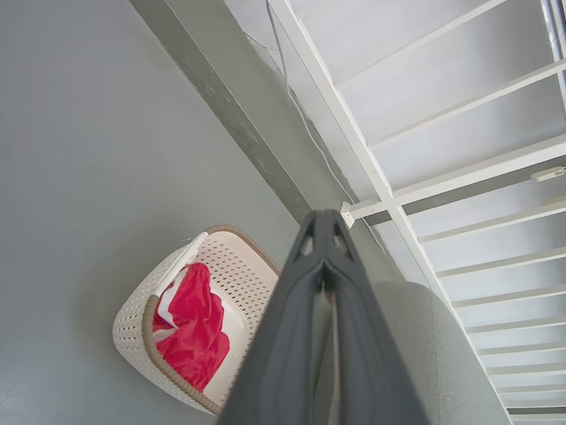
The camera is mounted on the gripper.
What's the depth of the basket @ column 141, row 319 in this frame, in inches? Roughly 13.7 in from the viewpoint.
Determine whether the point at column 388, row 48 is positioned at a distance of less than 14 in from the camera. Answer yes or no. No.
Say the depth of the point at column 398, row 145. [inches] I'd estimate 40.6 in.
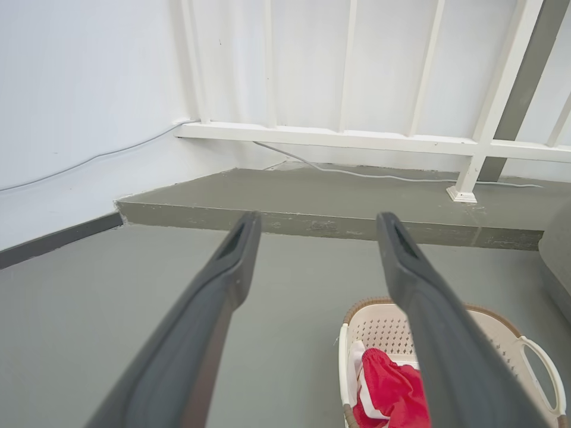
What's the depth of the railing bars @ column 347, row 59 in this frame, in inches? Roughly 27.0 in from the viewpoint.
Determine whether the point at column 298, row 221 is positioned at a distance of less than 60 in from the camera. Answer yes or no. Yes.
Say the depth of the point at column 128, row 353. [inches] I'd estimate 22.3 in.
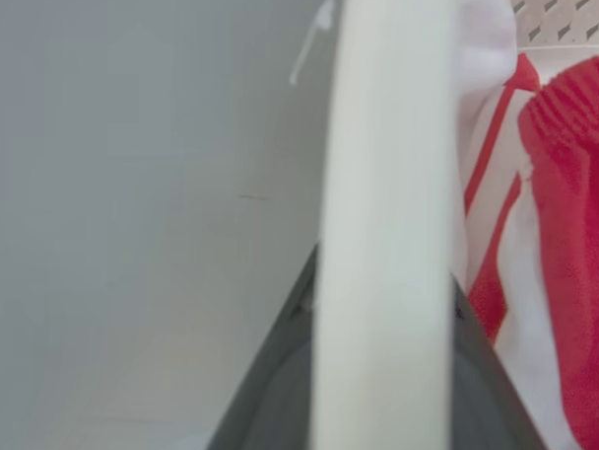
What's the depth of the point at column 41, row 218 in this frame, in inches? Roughly 8.2 in from the viewpoint.
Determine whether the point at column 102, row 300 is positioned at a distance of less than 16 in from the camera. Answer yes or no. Yes.
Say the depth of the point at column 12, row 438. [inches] I'd estimate 8.1 in.
